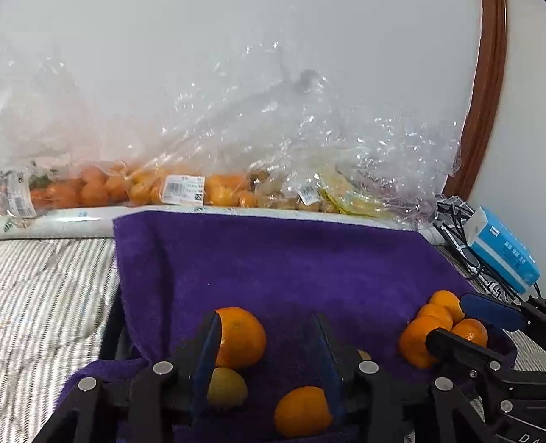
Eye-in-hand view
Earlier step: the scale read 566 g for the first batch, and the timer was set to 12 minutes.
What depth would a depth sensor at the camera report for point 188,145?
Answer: About 31.4 centimeters from the camera.
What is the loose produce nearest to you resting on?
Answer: It is resting on a purple cloth.
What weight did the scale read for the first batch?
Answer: 566 g
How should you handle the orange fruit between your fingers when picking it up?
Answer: Grip gently, without squeezing hard
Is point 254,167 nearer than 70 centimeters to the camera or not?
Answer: Yes.
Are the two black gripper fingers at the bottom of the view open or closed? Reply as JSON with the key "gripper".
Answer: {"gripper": "open"}
